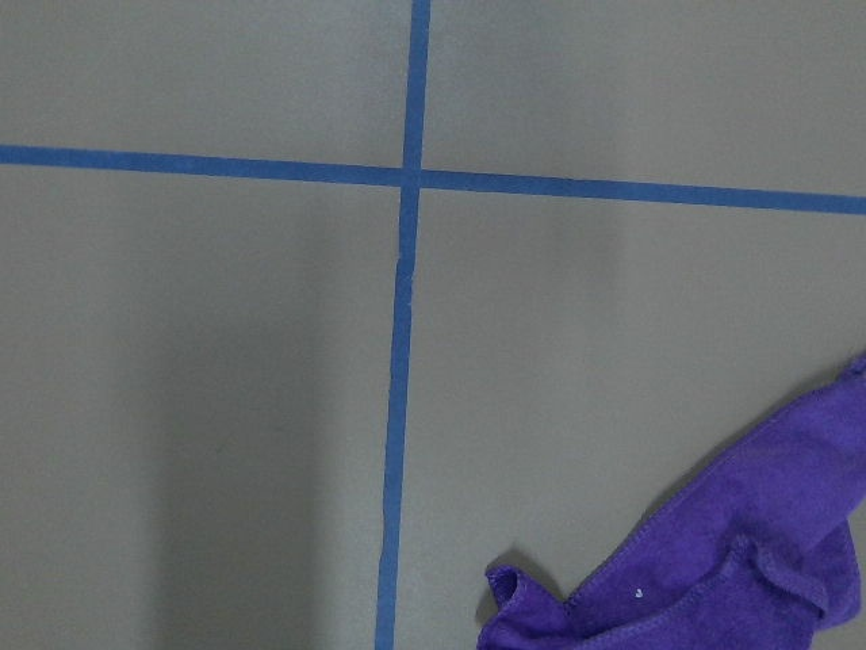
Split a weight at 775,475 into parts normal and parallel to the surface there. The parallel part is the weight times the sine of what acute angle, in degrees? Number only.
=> 8
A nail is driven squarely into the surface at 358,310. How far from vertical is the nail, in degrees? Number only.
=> 0
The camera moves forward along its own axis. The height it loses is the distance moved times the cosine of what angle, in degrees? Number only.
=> 2
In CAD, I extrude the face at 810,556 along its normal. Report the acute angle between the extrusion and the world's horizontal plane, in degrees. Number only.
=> 75
